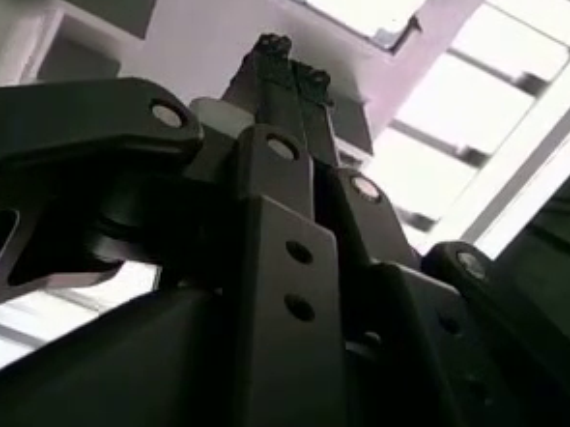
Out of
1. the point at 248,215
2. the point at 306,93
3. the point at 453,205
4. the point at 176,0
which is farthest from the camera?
the point at 453,205

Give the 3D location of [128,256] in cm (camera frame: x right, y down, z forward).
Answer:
(-2.2, 0.6, 10.9)

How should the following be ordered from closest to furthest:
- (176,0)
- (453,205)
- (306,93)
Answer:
1. (306,93)
2. (176,0)
3. (453,205)

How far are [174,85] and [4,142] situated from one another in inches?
8.74

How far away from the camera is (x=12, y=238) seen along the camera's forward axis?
97 mm

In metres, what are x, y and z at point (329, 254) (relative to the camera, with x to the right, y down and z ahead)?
(0.005, 0.005, 0.099)

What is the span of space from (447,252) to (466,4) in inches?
7.65

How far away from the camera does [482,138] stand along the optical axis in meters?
0.334

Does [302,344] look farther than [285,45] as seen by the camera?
No

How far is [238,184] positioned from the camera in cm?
10.8

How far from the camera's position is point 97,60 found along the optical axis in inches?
11.49

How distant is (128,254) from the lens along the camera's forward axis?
10.9 cm

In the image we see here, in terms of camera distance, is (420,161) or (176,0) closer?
(176,0)

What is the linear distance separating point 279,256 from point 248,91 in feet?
0.221

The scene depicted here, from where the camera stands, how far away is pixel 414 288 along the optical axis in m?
0.100

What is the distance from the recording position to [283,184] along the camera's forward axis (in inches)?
4.37

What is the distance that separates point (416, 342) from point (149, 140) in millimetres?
44

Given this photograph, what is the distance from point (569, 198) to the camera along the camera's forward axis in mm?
1399

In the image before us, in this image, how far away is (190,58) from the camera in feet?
0.982

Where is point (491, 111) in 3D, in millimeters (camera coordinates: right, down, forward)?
(86, -43, 326)

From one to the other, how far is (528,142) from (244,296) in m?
0.278

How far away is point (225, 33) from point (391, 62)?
2.62 inches

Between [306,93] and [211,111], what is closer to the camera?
[211,111]
